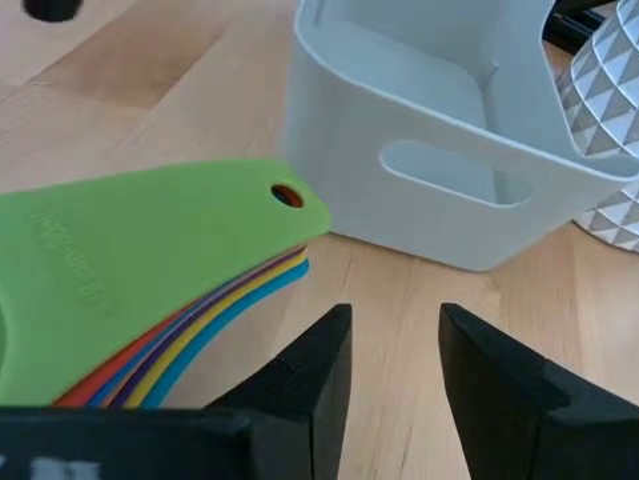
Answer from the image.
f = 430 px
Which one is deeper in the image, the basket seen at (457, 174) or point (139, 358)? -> The basket seen at (457, 174).
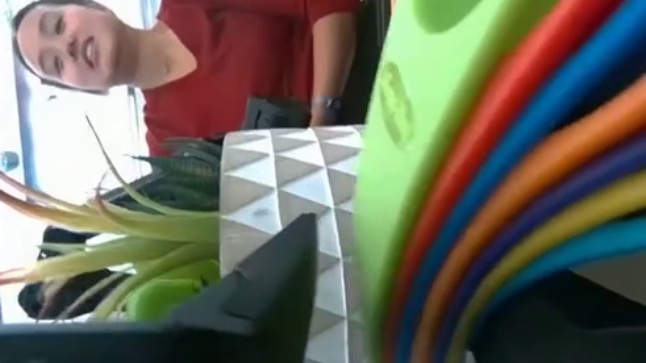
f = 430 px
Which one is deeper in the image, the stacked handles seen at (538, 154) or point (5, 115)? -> Point (5, 115).
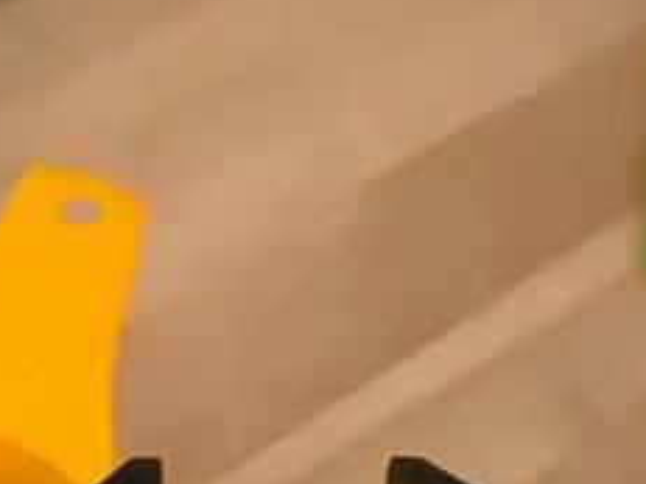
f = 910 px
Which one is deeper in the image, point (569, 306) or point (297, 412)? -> Point (569, 306).
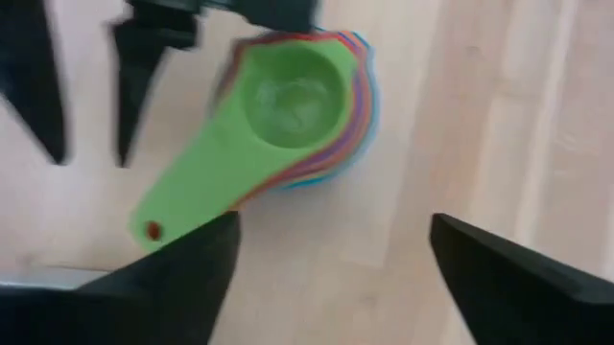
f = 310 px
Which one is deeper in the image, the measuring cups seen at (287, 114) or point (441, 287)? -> Point (441, 287).
